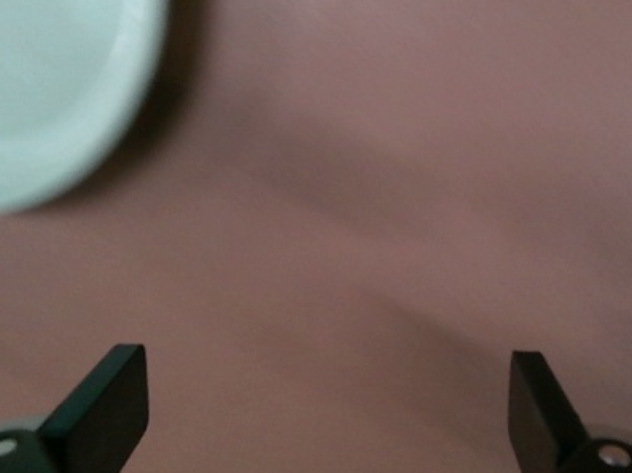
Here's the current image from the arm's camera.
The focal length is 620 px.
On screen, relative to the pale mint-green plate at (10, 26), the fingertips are lower.
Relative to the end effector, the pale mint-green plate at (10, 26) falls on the left.
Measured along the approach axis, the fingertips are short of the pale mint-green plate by 11.6 cm.
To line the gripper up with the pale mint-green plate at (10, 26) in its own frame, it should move 14.8 cm left and 10.8 cm up.
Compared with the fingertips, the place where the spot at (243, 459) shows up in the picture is lower.
